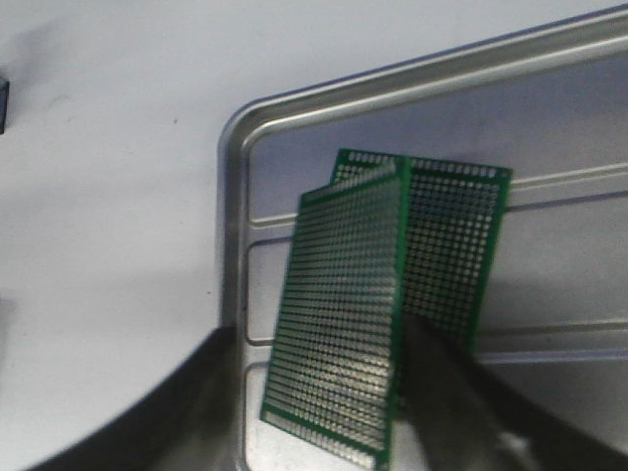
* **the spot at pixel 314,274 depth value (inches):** 6
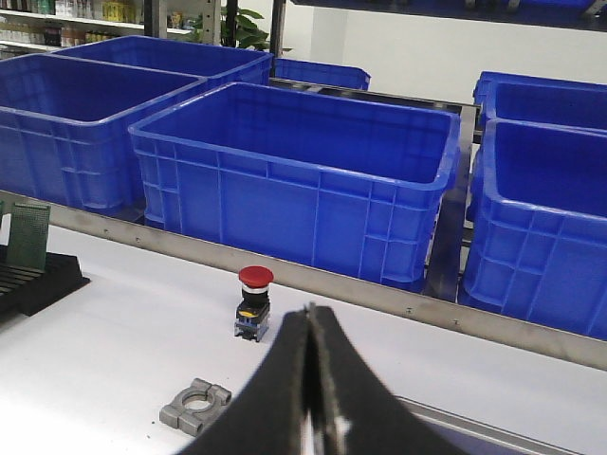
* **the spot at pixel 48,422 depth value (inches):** 16
